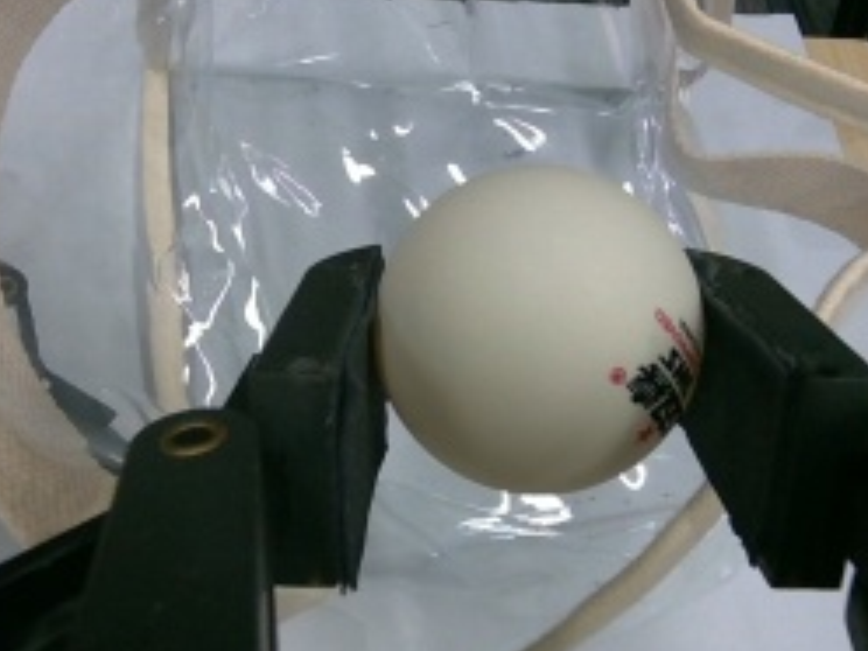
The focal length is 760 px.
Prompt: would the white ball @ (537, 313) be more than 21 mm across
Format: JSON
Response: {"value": true}

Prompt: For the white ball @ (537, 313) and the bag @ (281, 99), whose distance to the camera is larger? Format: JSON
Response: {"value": "bag"}

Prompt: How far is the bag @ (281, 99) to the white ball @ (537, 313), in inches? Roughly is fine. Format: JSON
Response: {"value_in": 11}

